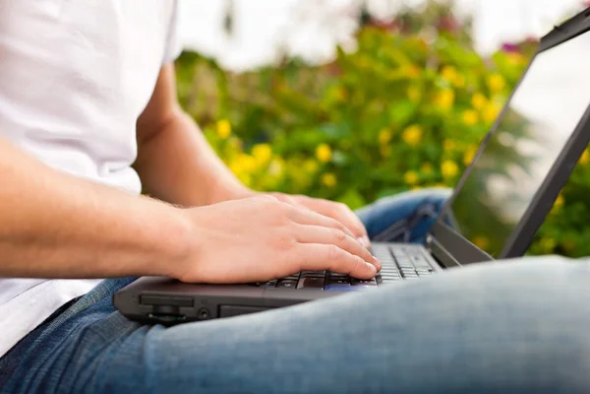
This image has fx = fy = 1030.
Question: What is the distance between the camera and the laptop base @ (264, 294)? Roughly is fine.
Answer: Approx. 780 millimeters

